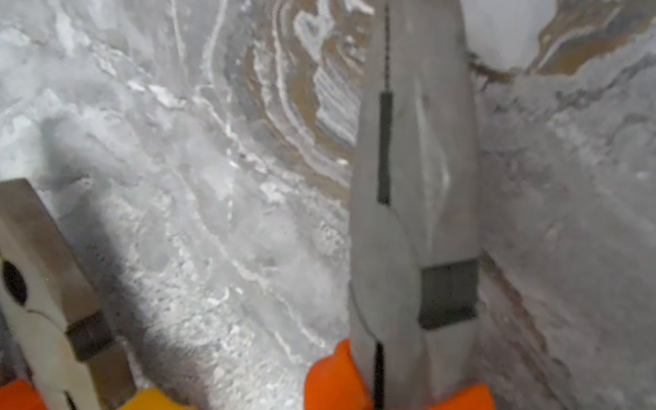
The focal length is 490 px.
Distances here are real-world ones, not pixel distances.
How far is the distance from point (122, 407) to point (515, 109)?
10.8cm

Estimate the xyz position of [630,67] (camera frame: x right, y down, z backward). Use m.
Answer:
(0.046, -0.020, -0.067)

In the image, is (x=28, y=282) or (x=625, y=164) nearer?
(x=625, y=164)

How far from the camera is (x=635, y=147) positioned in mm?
68

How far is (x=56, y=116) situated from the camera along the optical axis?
133 mm

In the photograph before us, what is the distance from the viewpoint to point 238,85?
0.341ft

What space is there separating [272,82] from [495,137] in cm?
4.5

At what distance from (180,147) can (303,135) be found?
0.105 ft

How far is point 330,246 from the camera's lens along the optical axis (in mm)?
101

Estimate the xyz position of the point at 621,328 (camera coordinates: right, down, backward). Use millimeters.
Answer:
(49, 19, -75)

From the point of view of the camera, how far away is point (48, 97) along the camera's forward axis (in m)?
0.133

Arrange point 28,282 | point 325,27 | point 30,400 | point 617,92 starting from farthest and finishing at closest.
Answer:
point 30,400 > point 28,282 > point 325,27 > point 617,92

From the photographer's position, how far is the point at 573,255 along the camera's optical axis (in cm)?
7.6

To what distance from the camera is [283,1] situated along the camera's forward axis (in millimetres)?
94

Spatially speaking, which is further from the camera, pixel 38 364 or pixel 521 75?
pixel 38 364

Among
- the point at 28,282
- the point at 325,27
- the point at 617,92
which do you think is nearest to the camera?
the point at 617,92

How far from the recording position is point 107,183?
5.09 inches

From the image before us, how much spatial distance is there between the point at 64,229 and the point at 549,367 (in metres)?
0.124

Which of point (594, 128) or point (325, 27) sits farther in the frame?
point (325, 27)

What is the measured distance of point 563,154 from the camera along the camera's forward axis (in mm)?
74

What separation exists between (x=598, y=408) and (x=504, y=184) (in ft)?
0.135

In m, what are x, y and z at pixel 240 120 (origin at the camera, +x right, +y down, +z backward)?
(-0.017, -0.016, -0.105)
